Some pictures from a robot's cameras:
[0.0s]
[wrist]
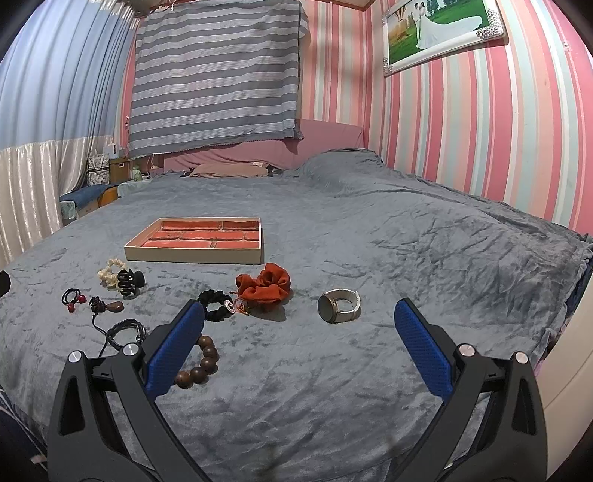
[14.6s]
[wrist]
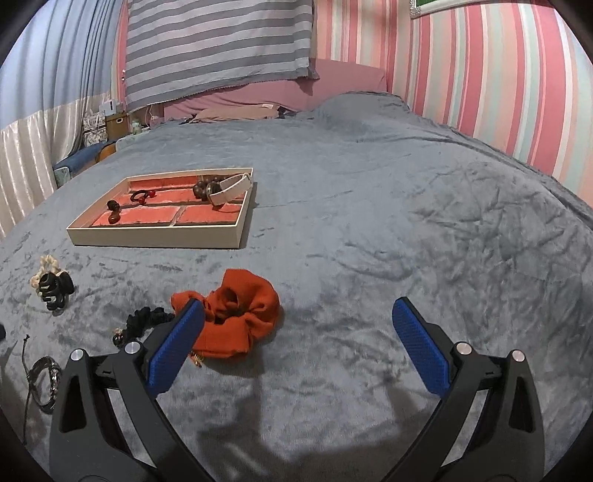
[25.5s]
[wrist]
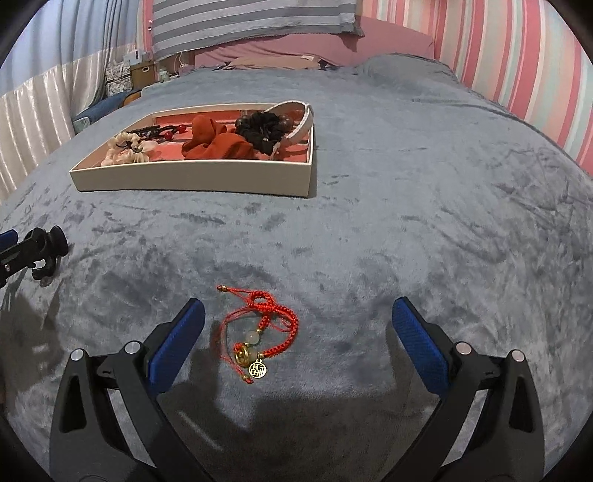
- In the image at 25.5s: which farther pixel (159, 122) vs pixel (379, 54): pixel (379, 54)
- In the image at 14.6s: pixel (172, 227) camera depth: 26cm
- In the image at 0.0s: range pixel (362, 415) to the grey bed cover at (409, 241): 45cm
